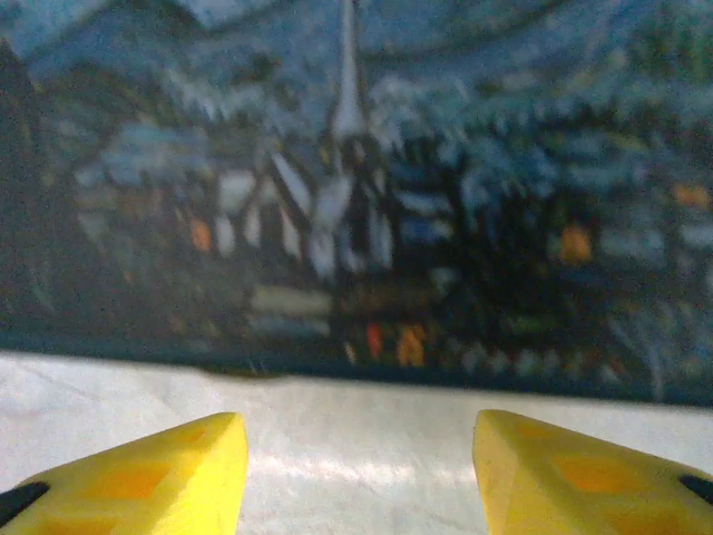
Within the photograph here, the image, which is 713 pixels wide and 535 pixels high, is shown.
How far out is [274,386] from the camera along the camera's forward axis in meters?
0.12

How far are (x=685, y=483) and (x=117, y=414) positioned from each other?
0.462ft

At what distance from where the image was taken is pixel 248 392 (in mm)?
126

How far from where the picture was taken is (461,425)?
116 millimetres

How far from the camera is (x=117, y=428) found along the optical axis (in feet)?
0.44

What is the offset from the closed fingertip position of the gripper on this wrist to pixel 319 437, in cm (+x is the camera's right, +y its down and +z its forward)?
(-1.1, 1.2, 3.0)

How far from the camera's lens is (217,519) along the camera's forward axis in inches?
2.98

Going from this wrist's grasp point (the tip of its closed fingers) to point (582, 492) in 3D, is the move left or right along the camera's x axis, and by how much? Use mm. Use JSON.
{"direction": "right", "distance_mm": 31}

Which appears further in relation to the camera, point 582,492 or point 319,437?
point 319,437

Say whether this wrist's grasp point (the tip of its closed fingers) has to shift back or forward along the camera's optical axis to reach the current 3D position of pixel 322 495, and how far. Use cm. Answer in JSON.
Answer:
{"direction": "forward", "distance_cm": 3.1}

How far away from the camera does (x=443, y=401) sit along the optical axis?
0.12 m

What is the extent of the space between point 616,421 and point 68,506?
0.382 feet

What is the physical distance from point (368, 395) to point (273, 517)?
0.157 feet

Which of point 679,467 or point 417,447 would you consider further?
point 417,447

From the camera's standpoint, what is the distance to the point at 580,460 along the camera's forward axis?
0.231 ft

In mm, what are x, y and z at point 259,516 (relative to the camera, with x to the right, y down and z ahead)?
(-27, 73, 128)

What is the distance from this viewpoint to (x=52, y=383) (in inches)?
5.43

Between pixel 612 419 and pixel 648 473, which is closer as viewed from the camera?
pixel 648 473

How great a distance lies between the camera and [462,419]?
0.12 metres

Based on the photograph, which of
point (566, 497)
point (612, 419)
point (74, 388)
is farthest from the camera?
point (74, 388)

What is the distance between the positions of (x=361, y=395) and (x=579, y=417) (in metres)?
0.06

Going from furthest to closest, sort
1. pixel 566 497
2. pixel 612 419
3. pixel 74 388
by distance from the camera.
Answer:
pixel 74 388, pixel 612 419, pixel 566 497

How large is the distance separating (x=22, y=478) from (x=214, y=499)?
11.2 cm

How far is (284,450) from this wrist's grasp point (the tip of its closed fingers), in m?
0.04

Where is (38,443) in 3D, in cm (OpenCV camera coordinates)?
(-10.1, 5.6, 14.0)

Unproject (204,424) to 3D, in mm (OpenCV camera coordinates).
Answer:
(-28, 30, 83)

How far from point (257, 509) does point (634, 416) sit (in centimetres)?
10.6
